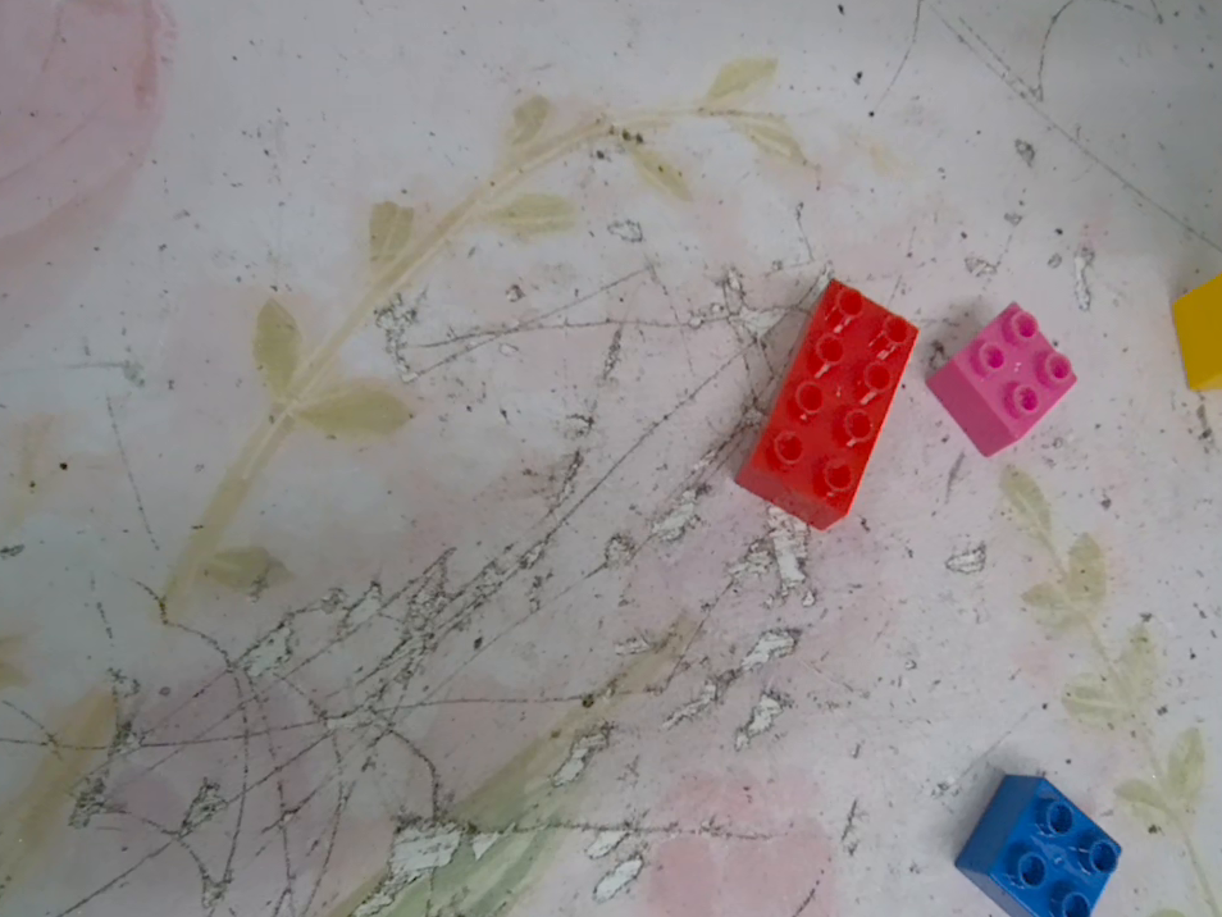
is the pink square brick at x=998, y=387 over 0.02 meters wide
Yes.
What's the distance from my viewpoint to the dark blue square brick at x=1042, y=857?
0.236 meters.
Checking: how far is the pink square brick at x=998, y=387 from my camera right now?
0.269 meters.
